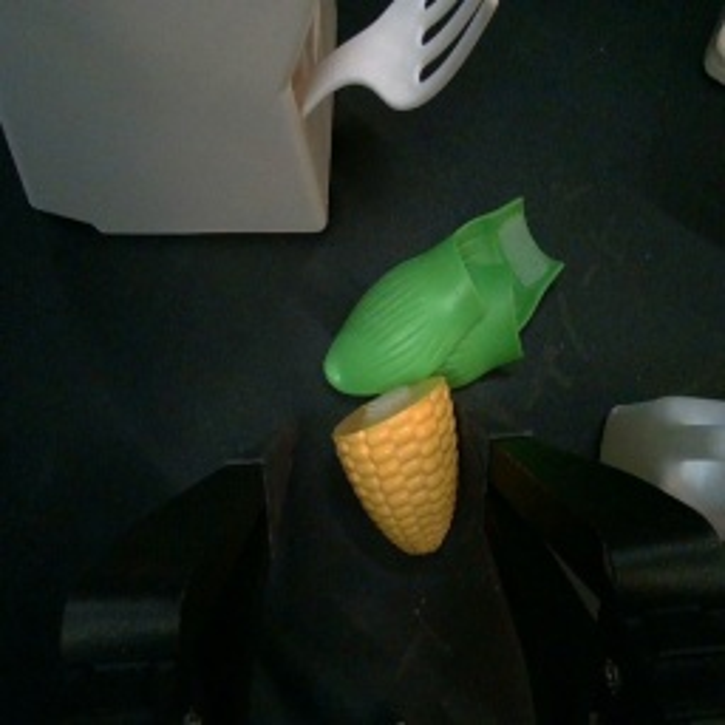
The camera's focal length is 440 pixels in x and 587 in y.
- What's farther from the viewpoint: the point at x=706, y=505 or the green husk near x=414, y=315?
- The green husk near x=414, y=315 is the farther one.
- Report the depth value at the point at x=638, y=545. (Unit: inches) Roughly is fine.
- 3 in.
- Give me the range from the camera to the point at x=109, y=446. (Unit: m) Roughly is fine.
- Estimated at 0.17 m.
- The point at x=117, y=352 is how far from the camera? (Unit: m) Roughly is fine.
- I'd estimate 0.17 m.
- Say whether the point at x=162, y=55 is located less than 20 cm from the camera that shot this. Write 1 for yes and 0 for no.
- 1
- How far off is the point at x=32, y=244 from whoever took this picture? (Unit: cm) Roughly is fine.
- Maybe 18 cm.
